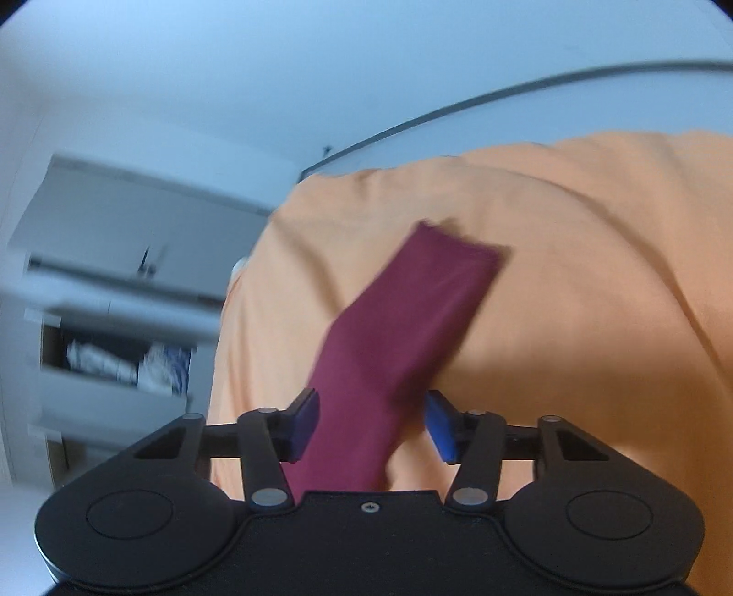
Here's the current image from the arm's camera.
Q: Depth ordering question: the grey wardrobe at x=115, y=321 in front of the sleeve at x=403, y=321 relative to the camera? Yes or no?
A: No
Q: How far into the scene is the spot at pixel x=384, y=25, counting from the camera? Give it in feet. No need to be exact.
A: About 3ft
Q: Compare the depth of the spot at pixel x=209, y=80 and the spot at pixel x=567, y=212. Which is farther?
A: The spot at pixel x=209, y=80
